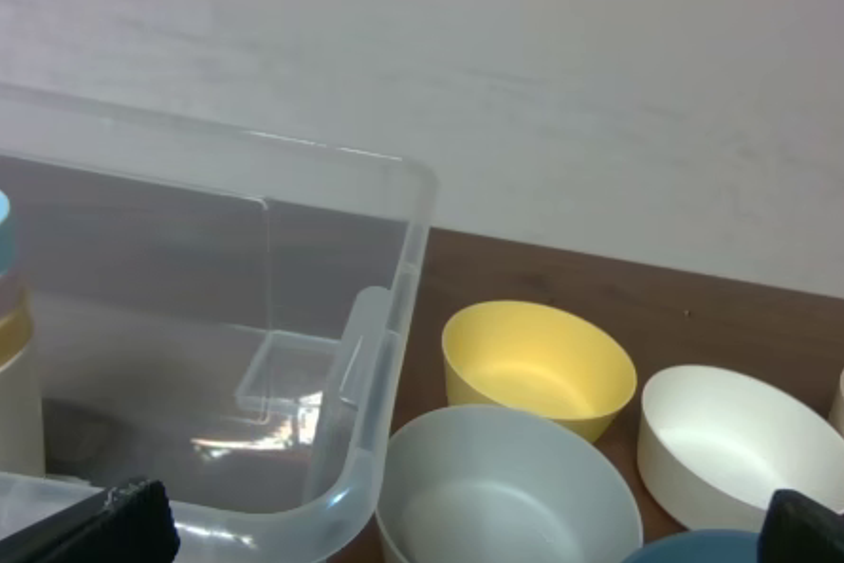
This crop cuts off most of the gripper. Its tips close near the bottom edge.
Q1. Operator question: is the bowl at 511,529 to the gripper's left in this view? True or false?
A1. false

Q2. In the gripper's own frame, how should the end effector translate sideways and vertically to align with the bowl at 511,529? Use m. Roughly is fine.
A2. right: 0.03 m, then down: 0.15 m

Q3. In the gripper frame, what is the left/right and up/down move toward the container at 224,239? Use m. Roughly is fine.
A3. left: 0.14 m, then down: 0.04 m

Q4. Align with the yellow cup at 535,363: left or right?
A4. right

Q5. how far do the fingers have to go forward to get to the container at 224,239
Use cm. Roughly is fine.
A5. approx. 27 cm

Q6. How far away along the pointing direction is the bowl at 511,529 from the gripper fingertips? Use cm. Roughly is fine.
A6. approx. 16 cm

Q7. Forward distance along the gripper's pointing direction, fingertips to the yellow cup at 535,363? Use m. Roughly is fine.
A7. approx. 0.30 m

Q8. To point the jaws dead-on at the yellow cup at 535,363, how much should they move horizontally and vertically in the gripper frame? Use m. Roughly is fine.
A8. right: 0.05 m, then down: 0.14 m

